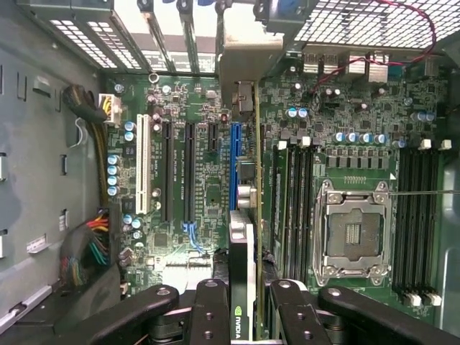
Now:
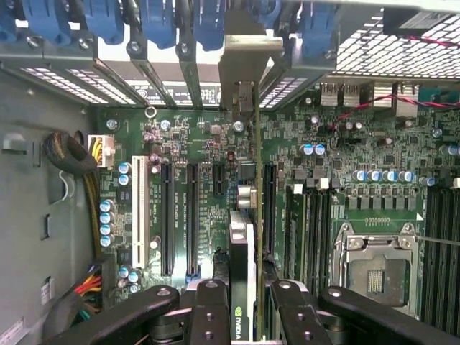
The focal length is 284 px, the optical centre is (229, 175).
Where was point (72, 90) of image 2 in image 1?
[87, 50]
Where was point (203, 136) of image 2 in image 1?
[199, 100]
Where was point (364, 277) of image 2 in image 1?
[342, 229]
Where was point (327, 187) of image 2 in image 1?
[308, 144]
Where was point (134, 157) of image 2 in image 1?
[138, 116]
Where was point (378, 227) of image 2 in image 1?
[355, 185]
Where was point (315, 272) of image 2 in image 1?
[299, 223]
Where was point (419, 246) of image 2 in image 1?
[392, 203]
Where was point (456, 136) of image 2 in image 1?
[425, 105]
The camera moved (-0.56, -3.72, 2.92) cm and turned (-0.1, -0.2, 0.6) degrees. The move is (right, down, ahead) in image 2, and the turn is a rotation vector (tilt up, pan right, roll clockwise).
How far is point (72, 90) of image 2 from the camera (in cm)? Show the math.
In image 1: (87, 50)
Lens distortion: small
With the camera's turn undone = (87, 50) rotated by (0.1, 0.2, -0.6) degrees = (87, 51)
Parallax in y = 51 - 90 = -39 px
Pixels from centre = 51 - 175 = -124 px
Depth = (focal length · move down - pixels from centre · move ahead) / parallax = (284 · (-3.72) - (-124) · 2.92) / (-39) = (-1056.48 - (-362.08)) / (-39) = -694.4 / (-39) = 17.8 cm
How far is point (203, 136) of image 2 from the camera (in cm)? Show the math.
In image 1: (199, 100)
Lens distortion: small
With the camera's turn undone = (199, 100) rotated by (0.1, 0.2, -0.6) degrees = (199, 100)
Parallax in y = 100 - 136 = -36 px
Pixels from centre = 100 - 175 = -75 px
Depth = (focal length · move down - pixels from centre · move ahead) / parallax = (284 · (-3.72) - (-75) · 2.92) / (-36) = (-1056.48 - (-219)) / (-36) = -837.48 / (-36) = 23.3 cm
